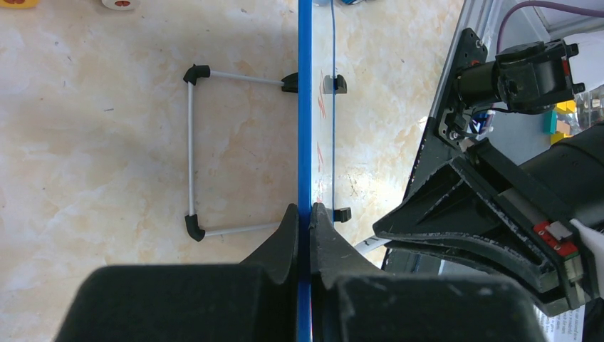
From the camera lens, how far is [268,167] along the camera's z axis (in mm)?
324

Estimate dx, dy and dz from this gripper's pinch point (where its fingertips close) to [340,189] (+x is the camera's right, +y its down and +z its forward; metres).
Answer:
(0.042, 0.003, 0.229)

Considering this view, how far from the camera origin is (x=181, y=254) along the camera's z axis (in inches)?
10.96

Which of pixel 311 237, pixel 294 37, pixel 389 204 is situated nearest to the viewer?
pixel 311 237

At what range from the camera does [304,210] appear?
124mm

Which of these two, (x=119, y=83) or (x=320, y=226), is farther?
(x=119, y=83)

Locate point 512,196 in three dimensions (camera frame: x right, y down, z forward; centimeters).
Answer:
(12.1, 1.5, 18.0)

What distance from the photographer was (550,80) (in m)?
0.368

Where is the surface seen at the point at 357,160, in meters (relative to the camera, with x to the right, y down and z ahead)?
(0.065, -0.013, 0.392)

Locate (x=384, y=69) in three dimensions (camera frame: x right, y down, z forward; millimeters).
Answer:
(104, -137, 414)

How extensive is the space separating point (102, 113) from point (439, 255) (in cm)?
28.2

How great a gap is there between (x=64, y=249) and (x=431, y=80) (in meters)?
0.488

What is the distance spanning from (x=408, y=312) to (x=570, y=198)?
0.199 metres

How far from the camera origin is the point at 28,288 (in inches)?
8.72

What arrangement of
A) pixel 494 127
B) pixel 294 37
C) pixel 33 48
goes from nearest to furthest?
pixel 33 48, pixel 294 37, pixel 494 127

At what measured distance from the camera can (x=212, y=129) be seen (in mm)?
291

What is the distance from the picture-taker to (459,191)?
21.5cm

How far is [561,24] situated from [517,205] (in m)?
0.708

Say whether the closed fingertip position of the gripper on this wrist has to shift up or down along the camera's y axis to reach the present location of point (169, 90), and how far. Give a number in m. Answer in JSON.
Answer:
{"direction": "up", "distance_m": 0.090}

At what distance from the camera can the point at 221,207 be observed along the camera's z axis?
0.298m

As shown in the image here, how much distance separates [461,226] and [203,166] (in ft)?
0.723

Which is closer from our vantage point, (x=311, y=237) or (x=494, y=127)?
(x=311, y=237)

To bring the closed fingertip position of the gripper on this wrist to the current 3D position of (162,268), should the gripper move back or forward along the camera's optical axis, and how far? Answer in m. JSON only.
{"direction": "back", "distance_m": 0.115}

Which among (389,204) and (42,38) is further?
(389,204)

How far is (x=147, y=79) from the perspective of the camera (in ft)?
0.852

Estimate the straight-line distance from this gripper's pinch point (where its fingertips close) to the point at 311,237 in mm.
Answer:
47

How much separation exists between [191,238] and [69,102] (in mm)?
146
